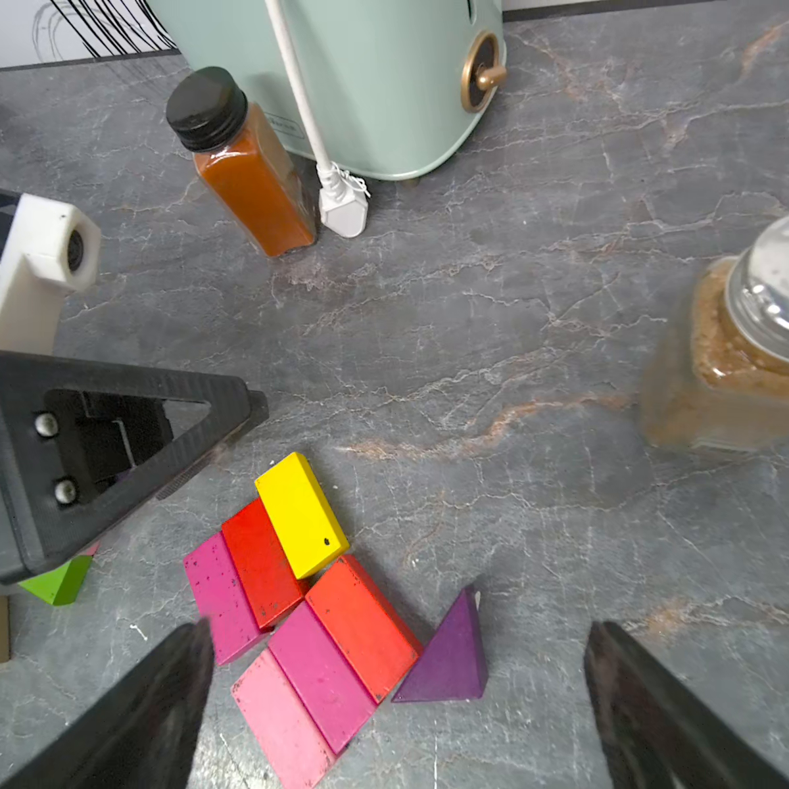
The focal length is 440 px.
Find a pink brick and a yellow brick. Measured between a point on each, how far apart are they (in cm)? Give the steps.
Pink brick: pixel (273, 711), depth ≈ 22.3 cm
Yellow brick: pixel (313, 540), depth ≈ 24.4 cm
Difference in the image plane ≈ 7.6 cm
Depth difference = 24.4 - 22.3 = 2.1 cm
Total distance = √(difference in the image plane² + depth difference²) = √(7.6² + 2.1²) = 7.9 cm
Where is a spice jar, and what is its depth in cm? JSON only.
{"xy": [782, 324], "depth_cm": 12.3}
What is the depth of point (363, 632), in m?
0.223
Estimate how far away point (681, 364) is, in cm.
16.7
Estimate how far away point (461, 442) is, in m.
0.253
